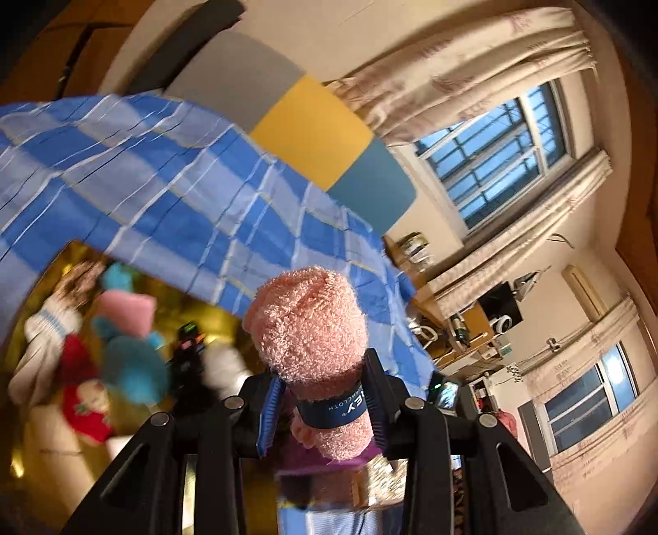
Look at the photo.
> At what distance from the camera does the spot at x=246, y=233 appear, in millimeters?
517 millimeters
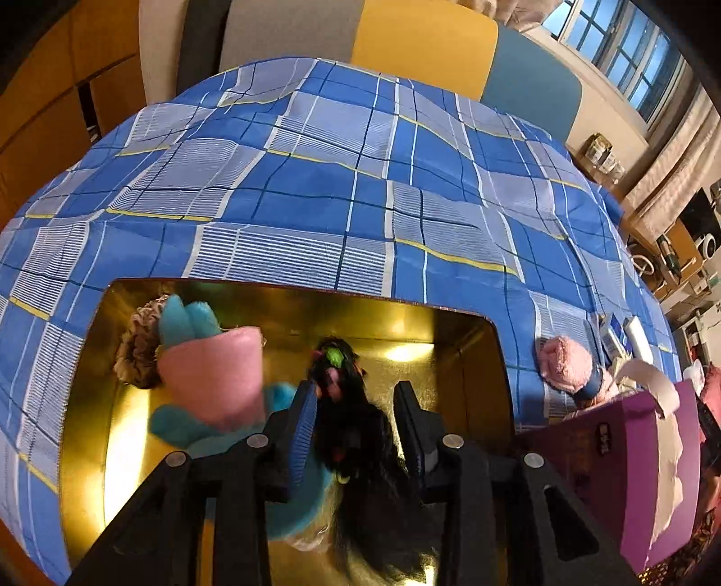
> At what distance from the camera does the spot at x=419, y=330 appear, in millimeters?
190 millimeters
